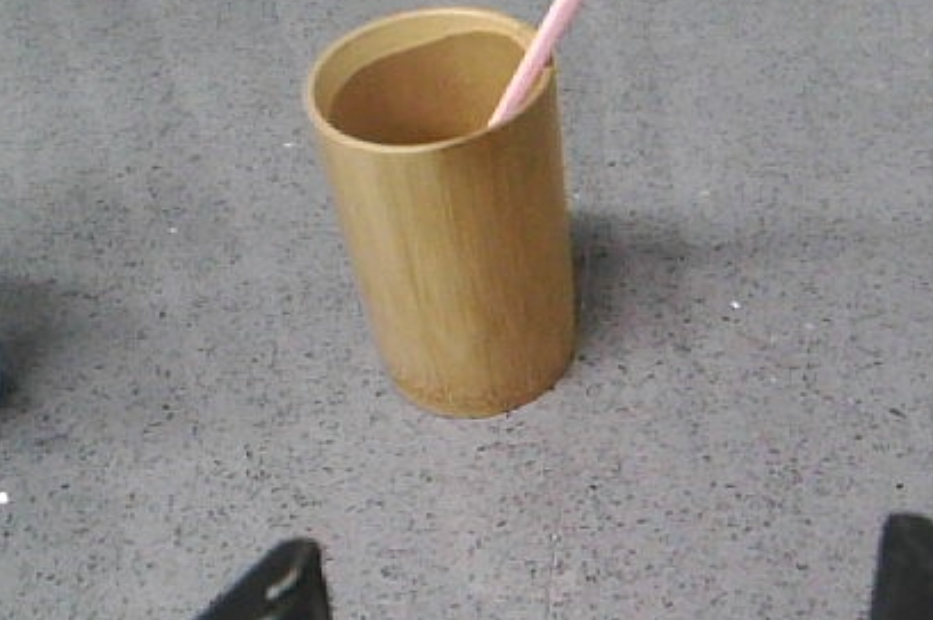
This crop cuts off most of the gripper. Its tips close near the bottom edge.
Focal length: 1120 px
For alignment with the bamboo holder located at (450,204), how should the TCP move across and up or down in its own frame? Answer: Left by 4.9 centimetres, down by 2.2 centimetres.
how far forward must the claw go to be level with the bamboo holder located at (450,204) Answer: ~23.7 centimetres.
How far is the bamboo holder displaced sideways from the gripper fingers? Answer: Left by 4.9 centimetres.
